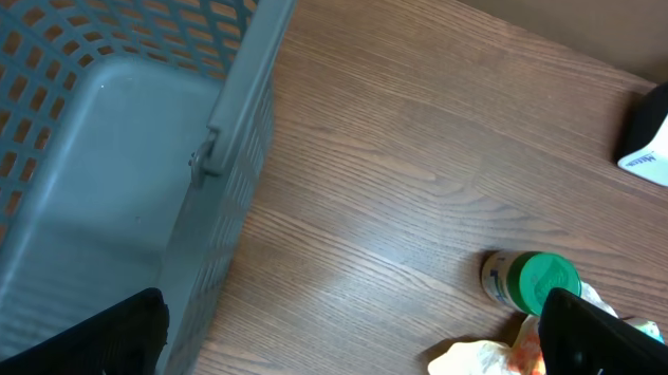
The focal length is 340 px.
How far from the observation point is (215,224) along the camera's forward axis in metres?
0.153

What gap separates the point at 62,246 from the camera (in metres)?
0.374

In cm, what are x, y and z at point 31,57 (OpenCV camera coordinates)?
(-29.1, -12.5, 33.0)

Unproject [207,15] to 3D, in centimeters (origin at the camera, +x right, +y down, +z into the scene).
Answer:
(-10.6, -14.4, 28.7)

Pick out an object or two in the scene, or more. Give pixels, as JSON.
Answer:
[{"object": "grey plastic mesh basket", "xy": [124, 155]}]

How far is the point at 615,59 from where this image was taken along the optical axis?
0.477 meters

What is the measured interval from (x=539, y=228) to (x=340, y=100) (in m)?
0.306

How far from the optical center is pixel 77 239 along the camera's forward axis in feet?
1.236

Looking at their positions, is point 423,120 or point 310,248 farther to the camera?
point 423,120

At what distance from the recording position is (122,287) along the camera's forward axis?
0.374 metres

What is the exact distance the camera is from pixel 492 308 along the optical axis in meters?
0.417

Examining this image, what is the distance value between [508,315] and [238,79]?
42.3cm

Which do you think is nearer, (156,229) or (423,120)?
(156,229)

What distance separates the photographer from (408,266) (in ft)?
1.380

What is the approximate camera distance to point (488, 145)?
0.454 metres

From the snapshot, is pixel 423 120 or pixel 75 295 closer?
pixel 75 295

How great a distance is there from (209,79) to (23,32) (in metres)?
0.166

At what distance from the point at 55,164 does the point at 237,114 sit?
0.356 metres
